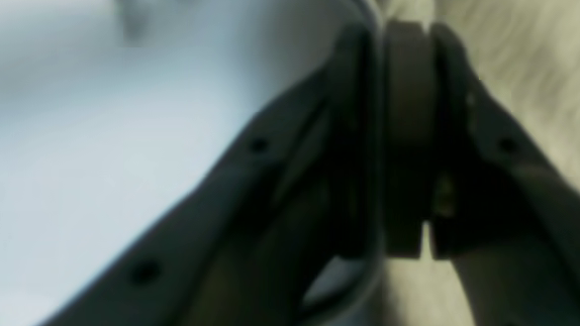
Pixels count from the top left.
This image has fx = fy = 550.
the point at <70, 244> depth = 13.8 cm
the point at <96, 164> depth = 13.5 cm
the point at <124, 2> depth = 12.7 cm
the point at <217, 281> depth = 6.9 cm
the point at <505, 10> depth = 13.7 cm
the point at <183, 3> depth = 12.9 cm
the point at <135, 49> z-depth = 13.0 cm
